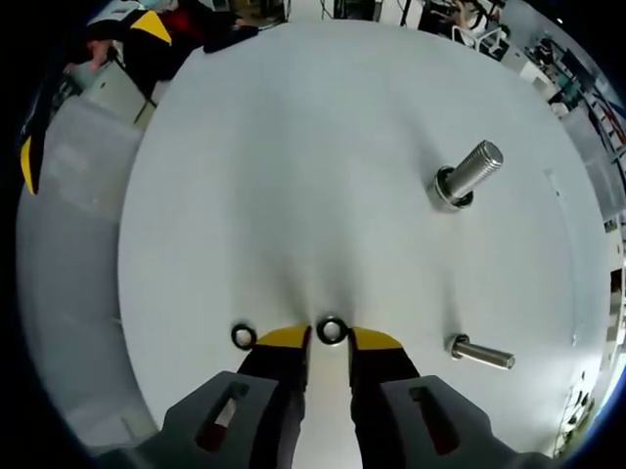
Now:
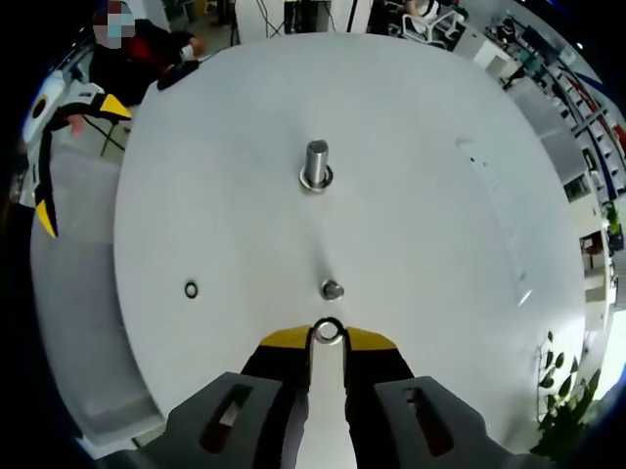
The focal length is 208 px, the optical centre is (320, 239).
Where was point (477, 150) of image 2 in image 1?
[559, 184]
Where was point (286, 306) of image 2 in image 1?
hidden
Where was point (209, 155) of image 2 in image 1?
[285, 126]
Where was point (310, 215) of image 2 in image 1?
[442, 241]
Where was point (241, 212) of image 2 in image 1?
[343, 221]
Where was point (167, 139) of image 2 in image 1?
[216, 100]
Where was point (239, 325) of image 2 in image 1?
[323, 394]
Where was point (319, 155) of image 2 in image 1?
[495, 164]
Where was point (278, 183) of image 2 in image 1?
[399, 186]
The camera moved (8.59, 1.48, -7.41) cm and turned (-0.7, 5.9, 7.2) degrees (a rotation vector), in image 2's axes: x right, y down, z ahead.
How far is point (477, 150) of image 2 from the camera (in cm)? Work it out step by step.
In image 1: (559, 184)
Lens distortion: too large to triangulate
Depth ~ 26.7 cm
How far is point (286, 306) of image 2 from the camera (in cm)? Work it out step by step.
In image 1: hidden, so can't triangulate
Depth ~ 19.6 cm
